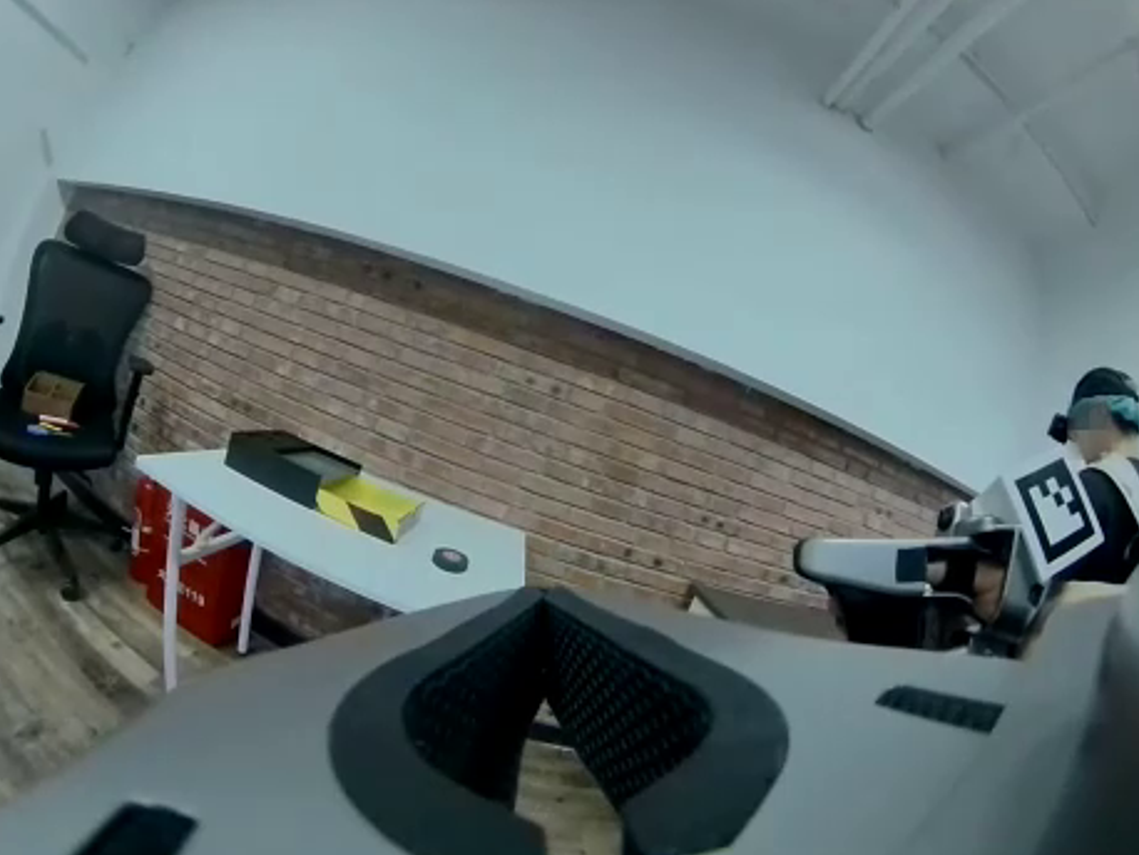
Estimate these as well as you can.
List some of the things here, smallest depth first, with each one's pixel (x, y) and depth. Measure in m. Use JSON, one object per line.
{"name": "black box", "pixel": [297, 468], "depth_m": 0.704}
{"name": "yellow box", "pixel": [356, 503], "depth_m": 0.837}

